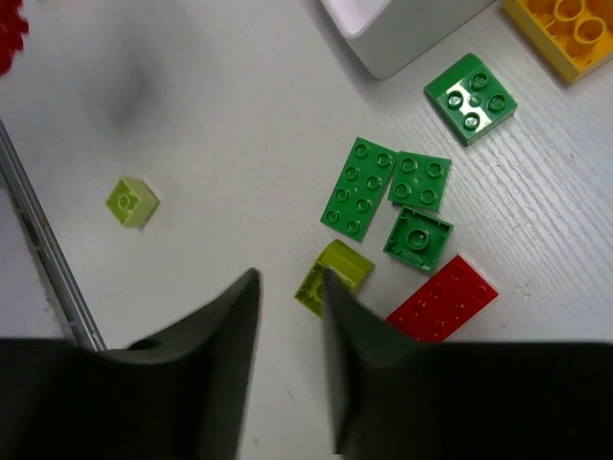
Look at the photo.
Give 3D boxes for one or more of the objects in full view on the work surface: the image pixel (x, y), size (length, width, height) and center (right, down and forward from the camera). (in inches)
green toy block: [467, 96], [1.8, 1.4, 0.9], [3.8, -3.0, 8.8] in
green toy block: [417, 239], [1.3, 1.3, 0.9], [2.8, 0.2, 9.3] in
green toy block: [132, 203], [1.5, 1.5, 0.8], [-5.9, -1.0, 13.0] in

